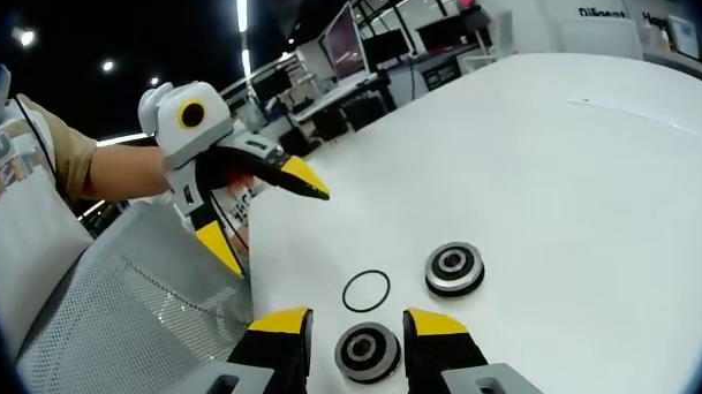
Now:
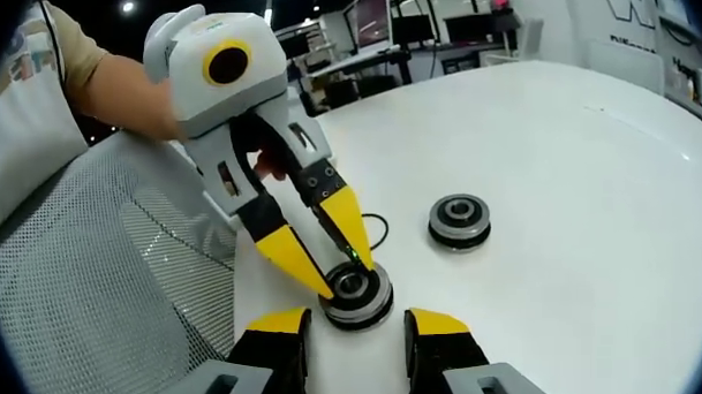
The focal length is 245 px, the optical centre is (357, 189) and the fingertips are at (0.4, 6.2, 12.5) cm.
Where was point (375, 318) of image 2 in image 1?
[385, 373]
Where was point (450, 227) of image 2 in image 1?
[445, 281]
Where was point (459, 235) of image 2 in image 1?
[455, 287]
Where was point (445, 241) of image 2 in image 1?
[442, 293]
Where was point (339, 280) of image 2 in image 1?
[350, 345]
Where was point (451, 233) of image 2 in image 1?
[447, 286]
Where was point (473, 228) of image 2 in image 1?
[467, 277]
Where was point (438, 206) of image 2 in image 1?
[432, 260]
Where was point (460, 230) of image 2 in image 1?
[455, 283]
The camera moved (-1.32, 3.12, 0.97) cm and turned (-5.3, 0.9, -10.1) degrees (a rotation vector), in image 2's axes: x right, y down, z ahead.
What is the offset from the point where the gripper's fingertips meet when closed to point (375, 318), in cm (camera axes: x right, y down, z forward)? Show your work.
Same point in image 1: (385, 373)
Lens distortion: too large to triangulate
Estimated depth ≈ 11.5 cm
Right of the camera ≈ 0.9 cm
Down from the camera ≈ 6.8 cm
Offset = (right, down, depth) − fingertips = (0.9, 6.8, 11.5) − (0.4, 6.2, 12.5) = (0.5, 0.6, -1.0) cm
Between the fingers? yes
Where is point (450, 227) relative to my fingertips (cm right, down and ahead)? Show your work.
Same point in image 1: (445, 281)
Lens distortion: too large to triangulate
Estimated depth ≈ 14.4 cm
Right of the camera ≈ 5.8 cm
Down from the camera ≈ 2.4 cm
Offset = (right, down, depth) − fingertips = (5.8, 2.4, 14.4) − (0.4, 6.2, 12.5) = (5.4, -3.8, 1.9) cm
Between the fingers? no
